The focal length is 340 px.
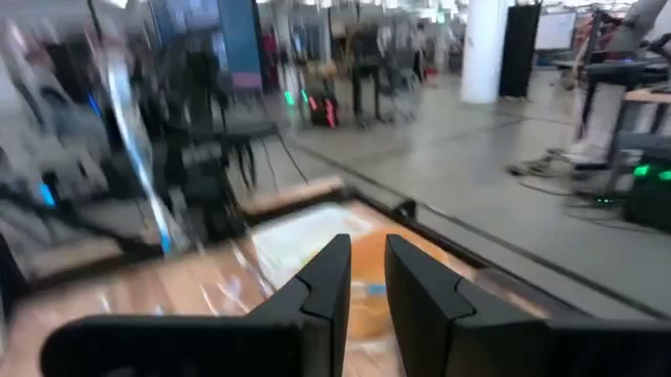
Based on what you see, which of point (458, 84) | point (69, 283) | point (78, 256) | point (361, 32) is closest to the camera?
point (69, 283)

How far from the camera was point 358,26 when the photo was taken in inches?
202.78

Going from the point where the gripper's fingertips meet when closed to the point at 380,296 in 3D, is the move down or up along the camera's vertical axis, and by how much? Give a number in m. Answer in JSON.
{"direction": "down", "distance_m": 0.153}

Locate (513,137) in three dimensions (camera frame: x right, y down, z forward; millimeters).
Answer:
(2352, -690, 4482)

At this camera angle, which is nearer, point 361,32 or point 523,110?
point 361,32

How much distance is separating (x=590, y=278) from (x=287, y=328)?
2.44 metres

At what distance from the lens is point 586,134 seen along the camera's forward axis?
341.3cm

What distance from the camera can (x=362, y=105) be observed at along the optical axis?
561.4 cm

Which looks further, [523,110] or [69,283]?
[523,110]

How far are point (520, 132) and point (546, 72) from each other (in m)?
1.93

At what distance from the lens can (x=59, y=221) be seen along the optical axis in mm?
594

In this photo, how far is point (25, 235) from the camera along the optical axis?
0.63 m

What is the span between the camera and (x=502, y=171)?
3.45 meters

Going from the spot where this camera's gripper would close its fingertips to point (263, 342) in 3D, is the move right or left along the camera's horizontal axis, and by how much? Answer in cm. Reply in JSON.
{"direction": "left", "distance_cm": 1.8}

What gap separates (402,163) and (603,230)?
1.95 m

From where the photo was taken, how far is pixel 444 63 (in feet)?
19.43

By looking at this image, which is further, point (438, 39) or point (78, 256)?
point (438, 39)

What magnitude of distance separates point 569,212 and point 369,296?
8.933 ft

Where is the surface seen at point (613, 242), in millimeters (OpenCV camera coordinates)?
(1842, 349, 2230)

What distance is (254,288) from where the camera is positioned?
23.93 inches

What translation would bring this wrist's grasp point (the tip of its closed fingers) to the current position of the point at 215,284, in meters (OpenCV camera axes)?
(-0.230, 0.155, 0.512)

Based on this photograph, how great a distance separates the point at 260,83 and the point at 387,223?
567 millimetres

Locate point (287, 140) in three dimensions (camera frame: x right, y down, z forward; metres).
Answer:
(-0.693, -0.712, 4.949)

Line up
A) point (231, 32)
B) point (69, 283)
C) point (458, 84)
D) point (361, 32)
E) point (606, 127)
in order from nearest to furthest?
point (69, 283) < point (231, 32) < point (606, 127) < point (361, 32) < point (458, 84)

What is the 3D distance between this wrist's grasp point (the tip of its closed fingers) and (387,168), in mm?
3665

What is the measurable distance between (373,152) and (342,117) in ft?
5.26

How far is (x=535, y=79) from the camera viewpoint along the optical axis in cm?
576.3
